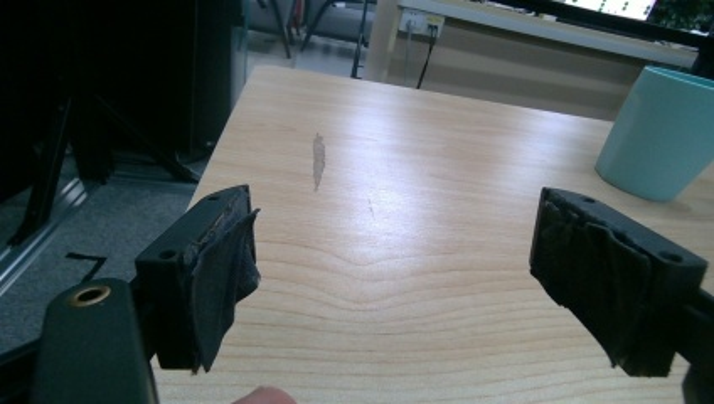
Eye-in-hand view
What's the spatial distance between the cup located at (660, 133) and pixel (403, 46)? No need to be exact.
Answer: Just about 1.29 metres.
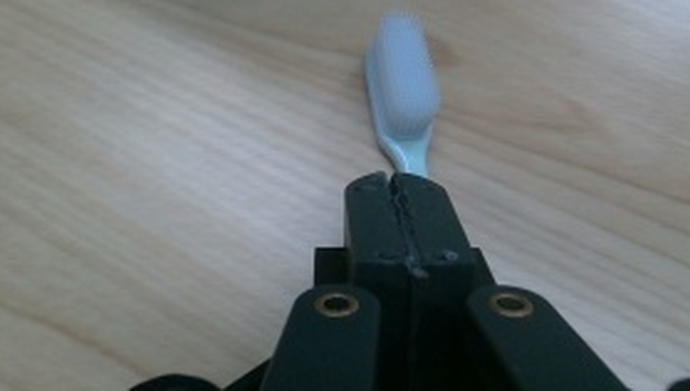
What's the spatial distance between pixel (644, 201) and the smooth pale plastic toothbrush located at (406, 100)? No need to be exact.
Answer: Just about 0.06 metres.
